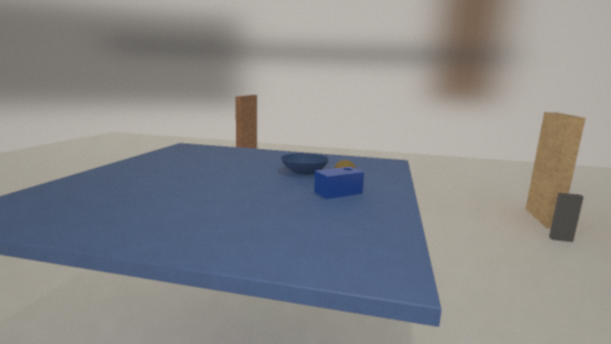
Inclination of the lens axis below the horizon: 14°
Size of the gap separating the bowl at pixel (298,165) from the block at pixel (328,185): 119 mm
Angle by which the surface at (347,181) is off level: 90°
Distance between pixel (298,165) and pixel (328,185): 206 mm
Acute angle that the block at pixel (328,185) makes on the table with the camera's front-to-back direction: 60°
